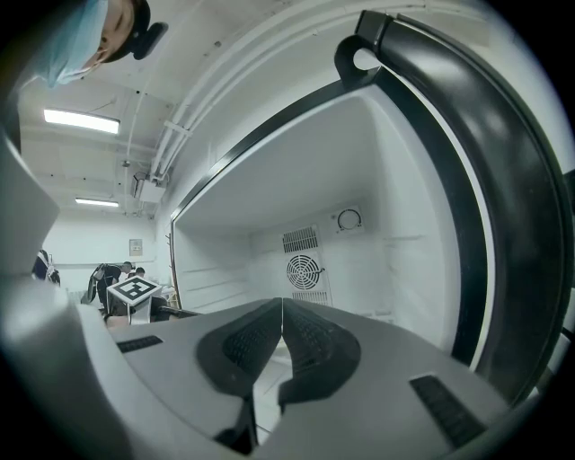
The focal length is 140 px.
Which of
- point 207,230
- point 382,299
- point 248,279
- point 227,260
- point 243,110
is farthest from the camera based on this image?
point 243,110

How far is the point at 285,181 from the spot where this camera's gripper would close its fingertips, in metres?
0.13

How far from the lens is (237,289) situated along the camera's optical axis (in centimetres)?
34.0

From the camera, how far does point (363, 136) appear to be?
0.307ft

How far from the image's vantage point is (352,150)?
113 millimetres

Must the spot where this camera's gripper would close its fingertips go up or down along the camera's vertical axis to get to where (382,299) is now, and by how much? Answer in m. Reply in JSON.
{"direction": "down", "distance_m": 0.074}

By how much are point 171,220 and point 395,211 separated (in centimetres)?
39.2

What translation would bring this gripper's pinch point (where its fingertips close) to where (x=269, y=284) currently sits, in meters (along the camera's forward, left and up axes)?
(0.250, 0.036, -0.090)

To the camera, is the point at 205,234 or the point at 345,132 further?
the point at 205,234

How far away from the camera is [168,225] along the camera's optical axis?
2476mm

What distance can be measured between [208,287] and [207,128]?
2.64m

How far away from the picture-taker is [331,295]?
26.7cm

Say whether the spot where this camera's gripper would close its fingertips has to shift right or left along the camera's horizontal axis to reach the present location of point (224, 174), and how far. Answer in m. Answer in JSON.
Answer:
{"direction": "left", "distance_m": 0.061}

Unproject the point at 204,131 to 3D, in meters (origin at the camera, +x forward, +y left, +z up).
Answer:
(1.801, 1.370, 1.723)

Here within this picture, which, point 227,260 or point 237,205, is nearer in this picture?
point 237,205

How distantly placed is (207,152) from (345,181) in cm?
214.5

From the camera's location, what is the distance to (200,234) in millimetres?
290

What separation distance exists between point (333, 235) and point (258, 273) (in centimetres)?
23.6

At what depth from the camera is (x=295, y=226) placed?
0.32 meters

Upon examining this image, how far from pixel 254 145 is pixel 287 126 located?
0.04m

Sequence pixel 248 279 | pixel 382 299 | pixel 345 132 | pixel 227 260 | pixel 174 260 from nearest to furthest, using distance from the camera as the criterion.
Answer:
pixel 345 132
pixel 382 299
pixel 174 260
pixel 227 260
pixel 248 279

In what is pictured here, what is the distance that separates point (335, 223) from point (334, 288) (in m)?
0.14

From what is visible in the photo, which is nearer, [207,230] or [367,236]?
[367,236]

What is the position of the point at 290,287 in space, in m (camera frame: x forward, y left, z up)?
(0.319, -0.015, -0.137)

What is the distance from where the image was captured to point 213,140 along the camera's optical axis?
159.5 cm

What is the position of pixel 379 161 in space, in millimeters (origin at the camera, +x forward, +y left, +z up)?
(98, -85, 63)

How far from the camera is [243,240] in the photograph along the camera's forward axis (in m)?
0.39
